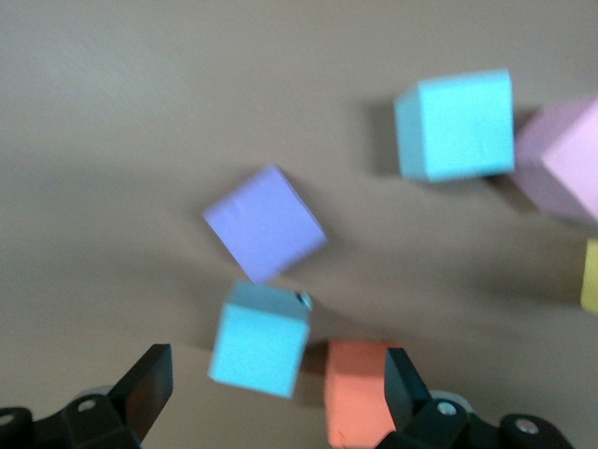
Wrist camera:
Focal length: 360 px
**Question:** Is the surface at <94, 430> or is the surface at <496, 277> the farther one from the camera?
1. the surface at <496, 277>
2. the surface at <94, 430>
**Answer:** 1

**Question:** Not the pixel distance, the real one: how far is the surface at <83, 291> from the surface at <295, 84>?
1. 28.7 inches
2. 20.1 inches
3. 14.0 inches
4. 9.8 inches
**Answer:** 4

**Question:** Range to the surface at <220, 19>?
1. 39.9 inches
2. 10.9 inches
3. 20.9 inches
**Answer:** 2

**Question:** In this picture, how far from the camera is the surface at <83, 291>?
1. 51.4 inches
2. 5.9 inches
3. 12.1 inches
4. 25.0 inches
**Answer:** 3

